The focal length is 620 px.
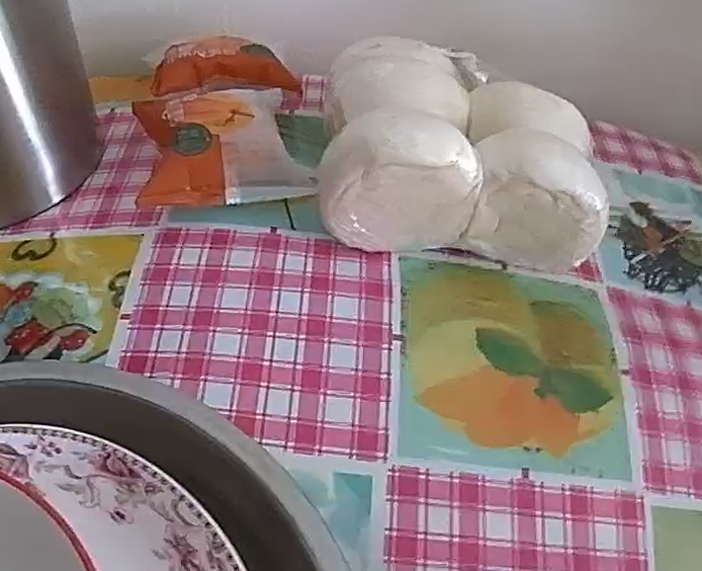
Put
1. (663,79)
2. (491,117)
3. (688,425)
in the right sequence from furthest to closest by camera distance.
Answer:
(663,79) → (491,117) → (688,425)

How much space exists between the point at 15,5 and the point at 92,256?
0.474ft

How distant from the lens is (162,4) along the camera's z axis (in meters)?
0.430

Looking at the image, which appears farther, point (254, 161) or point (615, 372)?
point (254, 161)

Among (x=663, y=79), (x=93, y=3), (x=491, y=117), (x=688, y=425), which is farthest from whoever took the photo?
(x=663, y=79)

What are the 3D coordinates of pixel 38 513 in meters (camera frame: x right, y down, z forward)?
(-0.075, 0.053, 0.129)

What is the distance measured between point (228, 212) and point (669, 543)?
27.7cm

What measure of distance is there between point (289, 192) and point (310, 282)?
53 mm

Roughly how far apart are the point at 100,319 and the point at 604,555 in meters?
0.255

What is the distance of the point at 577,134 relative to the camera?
0.318 metres

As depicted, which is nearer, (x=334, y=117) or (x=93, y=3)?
(x=334, y=117)

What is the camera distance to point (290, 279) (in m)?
0.305

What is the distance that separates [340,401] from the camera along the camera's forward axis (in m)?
0.267

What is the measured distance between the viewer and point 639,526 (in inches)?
9.65

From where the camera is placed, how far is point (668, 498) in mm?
256

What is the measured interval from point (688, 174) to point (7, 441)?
0.473 meters

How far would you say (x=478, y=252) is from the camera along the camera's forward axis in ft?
1.071

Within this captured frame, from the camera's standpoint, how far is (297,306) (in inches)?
11.62

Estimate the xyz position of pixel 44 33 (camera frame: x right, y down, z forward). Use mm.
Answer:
(-149, -146, 285)

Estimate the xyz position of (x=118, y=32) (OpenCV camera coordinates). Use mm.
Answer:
(-166, -212, 444)

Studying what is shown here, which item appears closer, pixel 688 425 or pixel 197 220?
pixel 688 425

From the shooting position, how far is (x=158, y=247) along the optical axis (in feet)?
1.035

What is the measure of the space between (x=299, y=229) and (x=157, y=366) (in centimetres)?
11.1
